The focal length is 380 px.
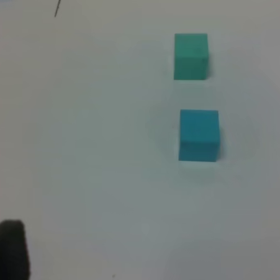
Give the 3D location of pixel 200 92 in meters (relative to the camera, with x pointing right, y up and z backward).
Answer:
(0.074, 0.058, -0.461)

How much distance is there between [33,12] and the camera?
0.563 m

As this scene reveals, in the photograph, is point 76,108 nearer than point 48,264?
No

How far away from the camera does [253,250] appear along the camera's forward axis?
1.131ft

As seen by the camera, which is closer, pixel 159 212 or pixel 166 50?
pixel 159 212

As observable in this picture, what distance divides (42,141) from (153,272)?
7.45 inches

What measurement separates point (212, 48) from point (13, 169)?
0.967ft

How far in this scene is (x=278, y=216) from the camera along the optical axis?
36.4 centimetres

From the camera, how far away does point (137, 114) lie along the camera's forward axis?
44.2 cm

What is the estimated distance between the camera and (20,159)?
0.411m

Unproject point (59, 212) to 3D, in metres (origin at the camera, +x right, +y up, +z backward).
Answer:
(-0.079, -0.071, -0.372)

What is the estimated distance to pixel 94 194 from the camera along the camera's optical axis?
383 millimetres

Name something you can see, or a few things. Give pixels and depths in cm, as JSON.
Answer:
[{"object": "blue cube", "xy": [199, 135], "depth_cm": 37.7}, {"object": "teal-green cube", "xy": [191, 55], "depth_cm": 44.4}]

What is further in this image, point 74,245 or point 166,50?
point 166,50

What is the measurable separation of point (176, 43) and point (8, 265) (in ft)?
1.286

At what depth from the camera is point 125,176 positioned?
1.294 feet

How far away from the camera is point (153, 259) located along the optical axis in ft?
1.122

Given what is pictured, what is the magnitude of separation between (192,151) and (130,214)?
90mm
